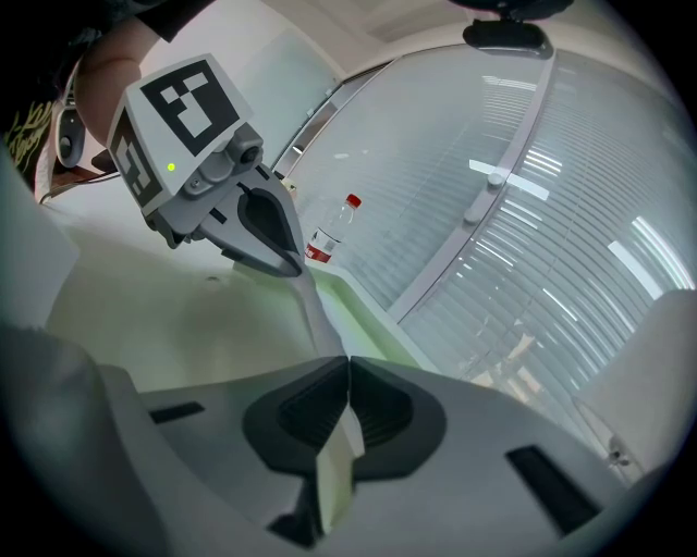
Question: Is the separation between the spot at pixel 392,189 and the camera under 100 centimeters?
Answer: yes

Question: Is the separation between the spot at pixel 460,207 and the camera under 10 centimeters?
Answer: no

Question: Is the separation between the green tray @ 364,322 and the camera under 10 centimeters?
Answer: no

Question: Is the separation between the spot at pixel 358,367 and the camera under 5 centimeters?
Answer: no

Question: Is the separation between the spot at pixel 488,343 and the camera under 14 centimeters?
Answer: no

